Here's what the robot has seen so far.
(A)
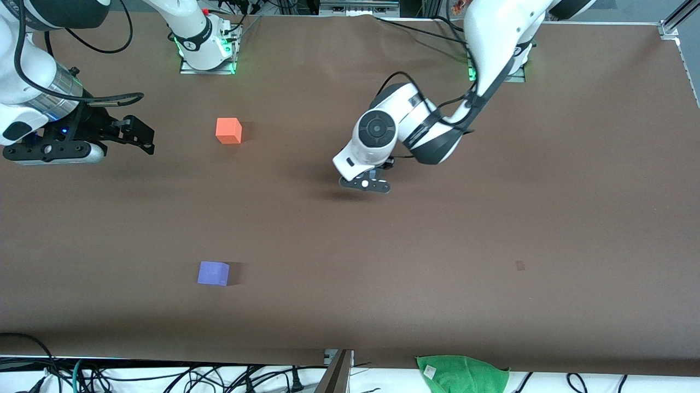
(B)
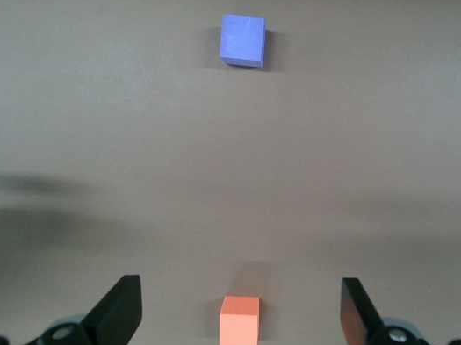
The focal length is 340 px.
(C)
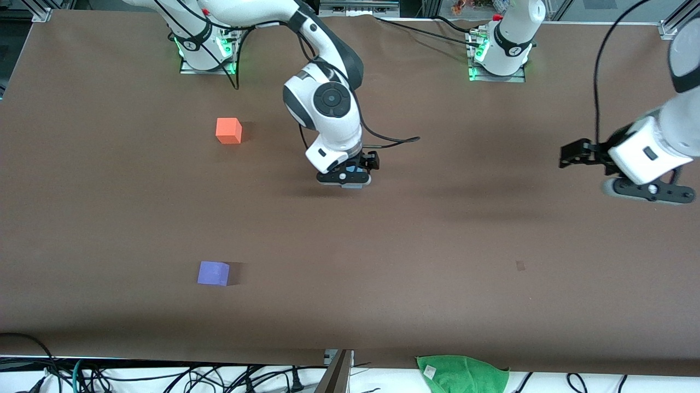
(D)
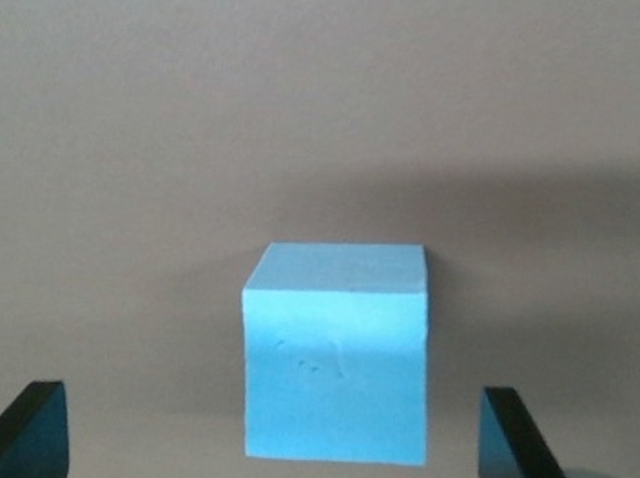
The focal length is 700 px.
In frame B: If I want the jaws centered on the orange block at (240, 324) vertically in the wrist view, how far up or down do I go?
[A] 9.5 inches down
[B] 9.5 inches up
[A]
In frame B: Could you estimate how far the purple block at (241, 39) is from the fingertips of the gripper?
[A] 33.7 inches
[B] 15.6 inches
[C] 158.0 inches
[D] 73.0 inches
[B]
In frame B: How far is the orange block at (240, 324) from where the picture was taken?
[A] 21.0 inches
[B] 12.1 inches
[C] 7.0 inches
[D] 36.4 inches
[A]
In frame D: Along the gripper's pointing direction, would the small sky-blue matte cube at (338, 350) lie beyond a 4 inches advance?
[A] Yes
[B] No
[B]
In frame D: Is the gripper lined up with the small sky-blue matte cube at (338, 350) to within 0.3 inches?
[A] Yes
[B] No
[B]
